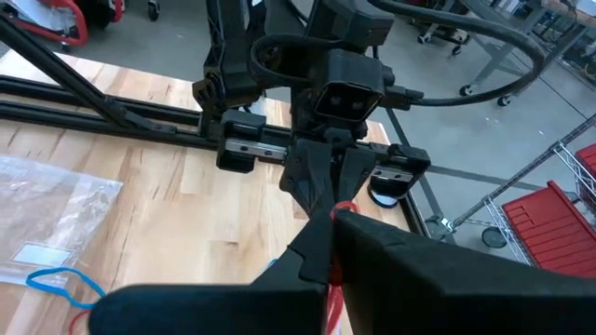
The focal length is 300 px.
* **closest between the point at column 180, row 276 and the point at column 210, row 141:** point at column 180, row 276
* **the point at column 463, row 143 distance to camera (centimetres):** 245
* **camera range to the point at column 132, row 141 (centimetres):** 48
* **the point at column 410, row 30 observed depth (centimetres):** 414
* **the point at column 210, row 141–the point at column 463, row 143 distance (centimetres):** 245
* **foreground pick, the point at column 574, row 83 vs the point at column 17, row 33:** point at column 17, row 33
